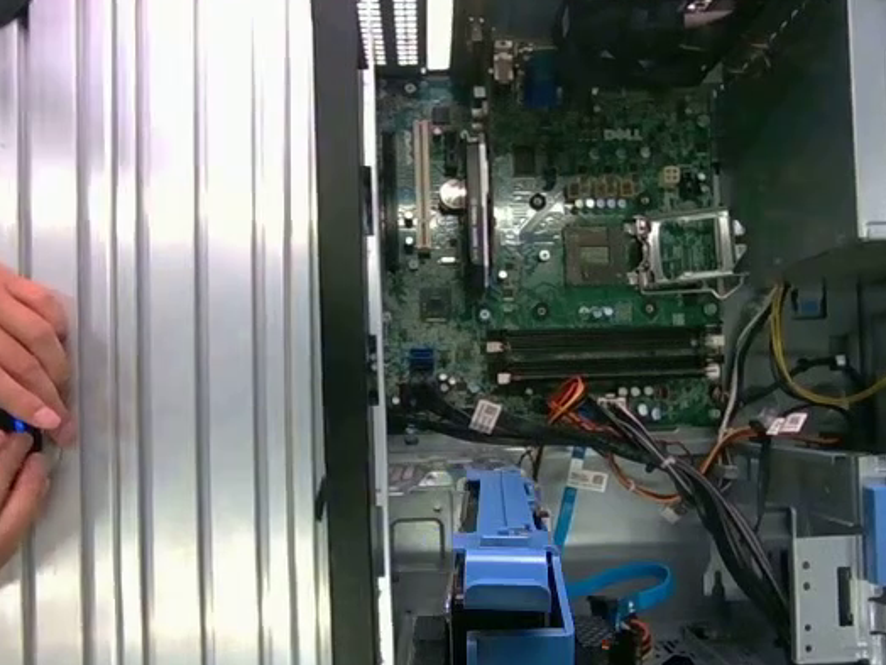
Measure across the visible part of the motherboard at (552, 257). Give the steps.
Actual span ≈ 20.2 cm
Endpoints: (545, 395), (560, 101)
Span in the image = √((560 − 545)² + (395 − 101)²) = 294 px
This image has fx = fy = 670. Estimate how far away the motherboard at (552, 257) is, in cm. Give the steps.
Depth = focal length × actual span ÷ span in the image = 670 × 20.2 ÷ 294 = 46.0 cm
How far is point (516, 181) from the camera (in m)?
0.457
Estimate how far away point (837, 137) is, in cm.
33.8
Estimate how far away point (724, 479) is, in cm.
43.6
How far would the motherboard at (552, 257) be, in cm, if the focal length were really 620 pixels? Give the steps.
Depth = focal length × actual span ÷ span in the image = 620 × 20.2 ÷ 294 = 42.6 cm
